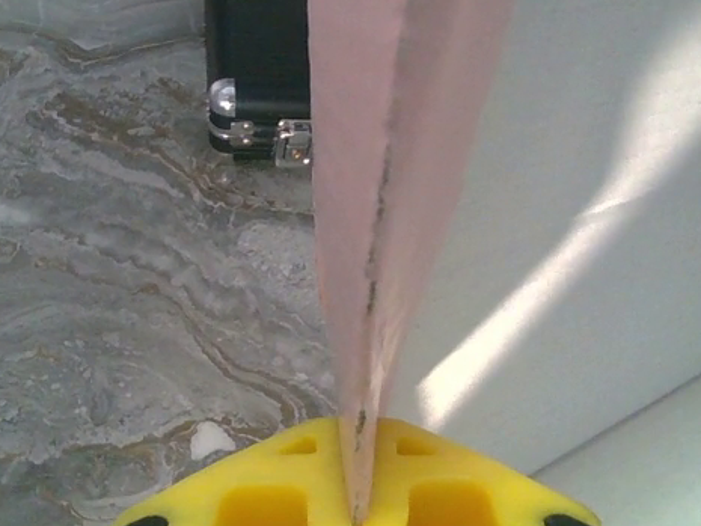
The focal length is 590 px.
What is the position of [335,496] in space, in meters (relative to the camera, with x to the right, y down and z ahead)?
(-0.002, 0.027, 0.069)

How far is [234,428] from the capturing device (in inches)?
12.05

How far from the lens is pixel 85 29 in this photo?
0.415 m

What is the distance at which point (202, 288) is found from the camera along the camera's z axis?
338 mm

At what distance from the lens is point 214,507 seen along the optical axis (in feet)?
0.221

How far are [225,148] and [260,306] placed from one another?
0.101m

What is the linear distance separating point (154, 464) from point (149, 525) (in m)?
0.249

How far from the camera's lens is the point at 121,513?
0.913 ft

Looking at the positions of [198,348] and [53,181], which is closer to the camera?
[198,348]

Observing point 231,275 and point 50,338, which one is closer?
point 50,338

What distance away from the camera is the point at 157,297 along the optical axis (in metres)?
0.331

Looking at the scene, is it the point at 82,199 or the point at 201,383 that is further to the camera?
the point at 82,199

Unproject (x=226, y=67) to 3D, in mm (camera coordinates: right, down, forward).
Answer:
(-71, -113, 335)

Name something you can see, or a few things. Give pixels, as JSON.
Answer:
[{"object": "pink wall", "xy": [397, 97]}]

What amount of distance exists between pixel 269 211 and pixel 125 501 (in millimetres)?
179

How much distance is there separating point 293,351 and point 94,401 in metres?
0.105

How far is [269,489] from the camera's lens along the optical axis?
0.072 metres

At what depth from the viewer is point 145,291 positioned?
33.1 centimetres
